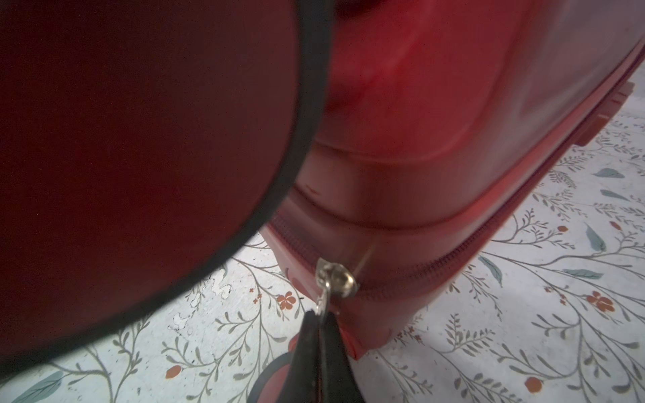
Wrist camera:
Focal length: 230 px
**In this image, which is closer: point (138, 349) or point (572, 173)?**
point (138, 349)

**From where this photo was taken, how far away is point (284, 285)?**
8.1 inches

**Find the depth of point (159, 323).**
7.5 inches

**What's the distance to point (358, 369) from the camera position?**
6.3 inches

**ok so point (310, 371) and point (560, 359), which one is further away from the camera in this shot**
point (560, 359)

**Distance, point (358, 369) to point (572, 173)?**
13.0 inches

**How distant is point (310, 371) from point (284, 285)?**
5.8 inches

